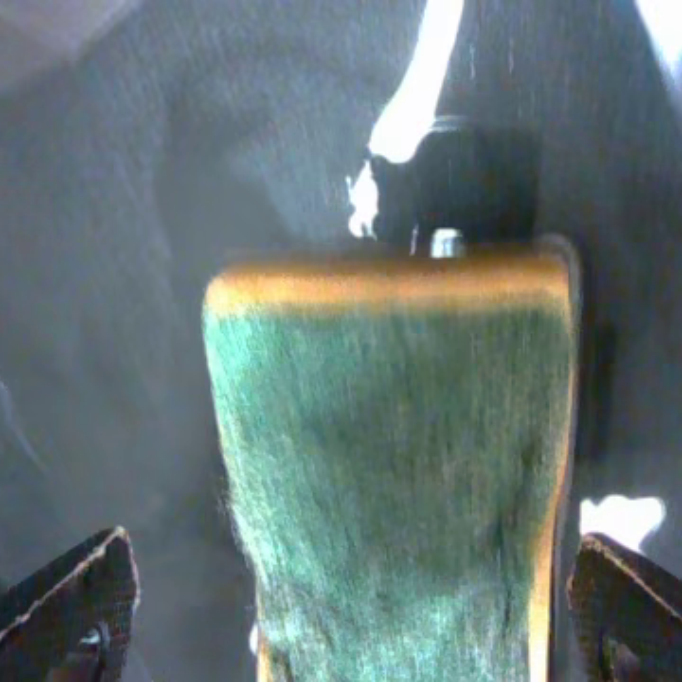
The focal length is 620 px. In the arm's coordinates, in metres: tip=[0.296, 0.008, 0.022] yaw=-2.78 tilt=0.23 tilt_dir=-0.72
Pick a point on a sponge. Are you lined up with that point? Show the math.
Sponge: at (394, 436)
Spot straight below the gripper: (352, 550)
Error right in the image ≈ 0.006 m
Error up in the image ≈ 0.020 m
Image right, in the arm's axes = (cos(yaw), sin(yaw)) = (cos(-2.78), sin(-2.78)) = (-0.935, -0.354)
Image up, in the arm's axes = (-sin(yaw), cos(yaw)) = (0.354, -0.935)
Move = error right × image right + error up × image up = 0.006 × (-0.935, -0.354) + 0.020 × (0.354, -0.935) = (0.001, -0.021) m
Target = tip + move = (0.296, 0.008) + (0.001, -0.021) = (0.297, -0.013) m
Length of the move = √(0.001² + (-0.021)²) = 0.021 m
Lined up (within 0.02 m)? 0.021 ≥ 0.02, so no
